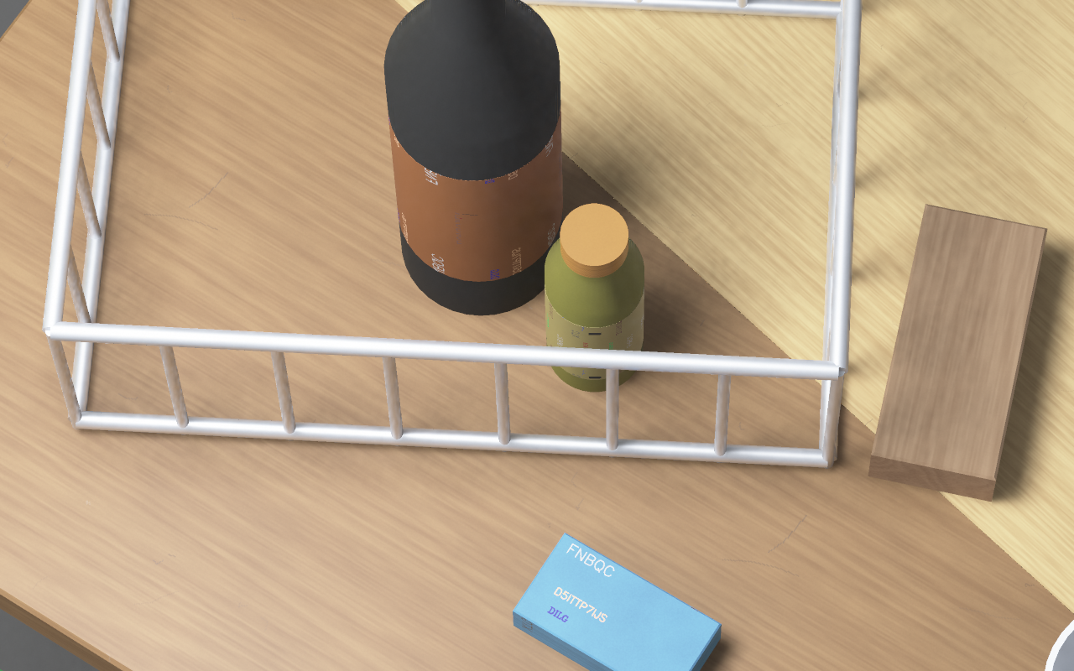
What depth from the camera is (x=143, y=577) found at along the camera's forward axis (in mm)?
2118

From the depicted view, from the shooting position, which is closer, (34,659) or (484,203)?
(484,203)

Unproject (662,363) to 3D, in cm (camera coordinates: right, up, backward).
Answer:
(5.5, -1.2, -203.1)

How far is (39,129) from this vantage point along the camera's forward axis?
2.21 meters

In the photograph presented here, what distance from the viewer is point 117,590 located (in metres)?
2.12

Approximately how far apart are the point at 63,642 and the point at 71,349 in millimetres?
139

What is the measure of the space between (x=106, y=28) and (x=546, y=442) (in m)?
0.28

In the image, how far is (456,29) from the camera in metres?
1.94

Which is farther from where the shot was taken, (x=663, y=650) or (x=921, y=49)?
(x=921, y=49)

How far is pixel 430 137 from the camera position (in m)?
2.00

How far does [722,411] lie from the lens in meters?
2.08

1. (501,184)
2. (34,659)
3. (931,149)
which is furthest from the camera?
(34,659)

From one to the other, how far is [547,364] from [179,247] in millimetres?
233

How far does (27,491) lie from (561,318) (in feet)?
0.86

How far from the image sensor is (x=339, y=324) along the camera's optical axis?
2.17m

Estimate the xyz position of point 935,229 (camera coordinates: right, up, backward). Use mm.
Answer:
(184, 49, -2147)

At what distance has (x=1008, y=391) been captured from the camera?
2.12 meters

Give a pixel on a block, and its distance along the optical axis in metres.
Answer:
(957, 353), 2.123 metres
